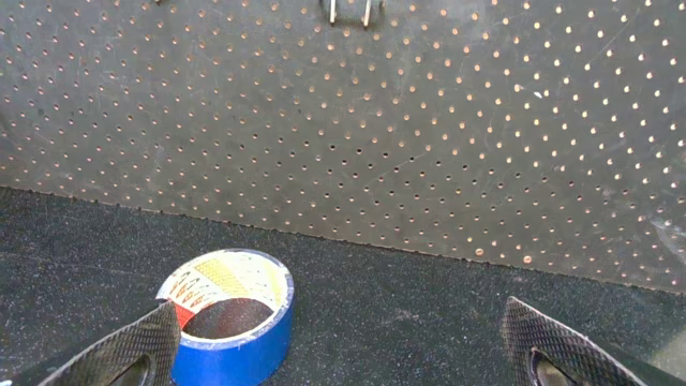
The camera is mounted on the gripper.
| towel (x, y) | no towel in view |
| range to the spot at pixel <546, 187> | 335 mm |
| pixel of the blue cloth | blue cloth not found |
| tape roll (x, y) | <228, 311> |
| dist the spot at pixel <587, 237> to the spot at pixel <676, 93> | 144 mm |
